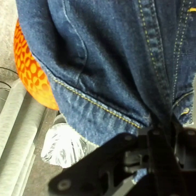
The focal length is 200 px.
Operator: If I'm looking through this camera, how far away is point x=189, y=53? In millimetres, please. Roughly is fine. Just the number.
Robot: 154
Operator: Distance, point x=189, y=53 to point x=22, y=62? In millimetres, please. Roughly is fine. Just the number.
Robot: 228
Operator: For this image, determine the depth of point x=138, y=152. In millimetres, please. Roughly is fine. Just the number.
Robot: 118
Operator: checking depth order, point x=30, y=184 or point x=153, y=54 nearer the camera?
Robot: point x=153, y=54
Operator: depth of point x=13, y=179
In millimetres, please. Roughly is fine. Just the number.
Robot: 930
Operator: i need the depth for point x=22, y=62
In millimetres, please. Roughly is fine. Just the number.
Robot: 296
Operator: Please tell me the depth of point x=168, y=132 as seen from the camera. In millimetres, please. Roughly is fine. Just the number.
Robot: 139
